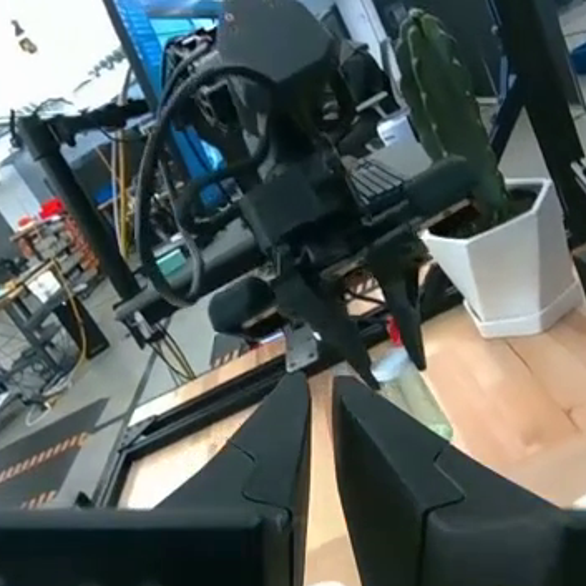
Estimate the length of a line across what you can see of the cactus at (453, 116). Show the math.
Real size ≈ 6.1 cm
Endpoints: (418, 129), (479, 108)
Apparent size = √((479 - 418)² + (129 - 108)²) = 65 px
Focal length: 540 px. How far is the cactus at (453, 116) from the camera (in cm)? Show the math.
Depth = focal length × real size / apparent size = 540 × 6.1 / 65 = 50.7 cm
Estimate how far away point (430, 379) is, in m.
0.620
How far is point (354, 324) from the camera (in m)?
0.344
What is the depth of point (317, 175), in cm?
29.4
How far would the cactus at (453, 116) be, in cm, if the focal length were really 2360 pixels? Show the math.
Depth = focal length × real size / apparent size = 2360 × 6.1 / 65 = 221.5 cm
